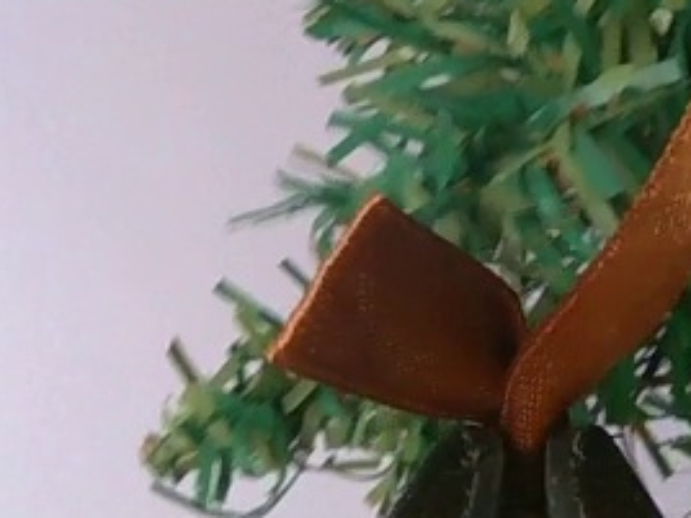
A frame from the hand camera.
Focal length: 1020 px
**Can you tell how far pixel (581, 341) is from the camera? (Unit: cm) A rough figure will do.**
roughly 9 cm

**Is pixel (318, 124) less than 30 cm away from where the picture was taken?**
no

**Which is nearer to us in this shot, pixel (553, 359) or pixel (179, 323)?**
pixel (553, 359)

